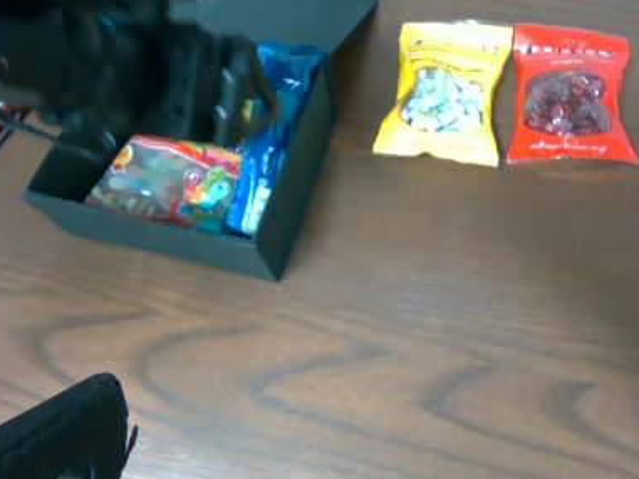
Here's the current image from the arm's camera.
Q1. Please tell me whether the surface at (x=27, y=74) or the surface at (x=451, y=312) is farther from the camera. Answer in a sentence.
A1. The more distant is the surface at (x=451, y=312).

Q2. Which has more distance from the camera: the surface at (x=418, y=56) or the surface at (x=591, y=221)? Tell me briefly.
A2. Farther: the surface at (x=418, y=56)

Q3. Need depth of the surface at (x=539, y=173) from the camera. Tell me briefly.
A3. 477 mm.

